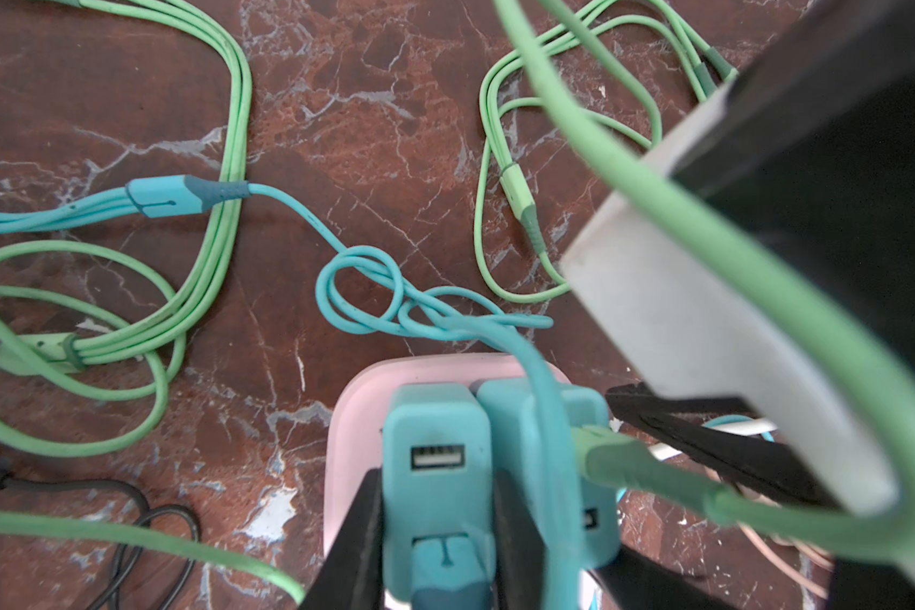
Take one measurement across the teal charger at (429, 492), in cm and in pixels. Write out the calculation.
Actual size ≈ 2.5 cm
Opposite edges: (383, 494), (491, 490)
Apparent size = √((491 - 383)² + (494 - 490)²) = 108 px
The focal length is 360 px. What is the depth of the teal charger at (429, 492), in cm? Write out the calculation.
Distance from the camera = focal length · actual size / apparent size = 360 · 2.5 / 108 = 8.3 cm
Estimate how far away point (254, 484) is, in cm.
14.5
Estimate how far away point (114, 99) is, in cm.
15.6
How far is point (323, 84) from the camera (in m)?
0.175
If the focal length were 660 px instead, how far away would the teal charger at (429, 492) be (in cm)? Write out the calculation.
Distance from the camera = focal length · actual size / apparent size = 660 · 2.5 / 108 = 15.3 cm
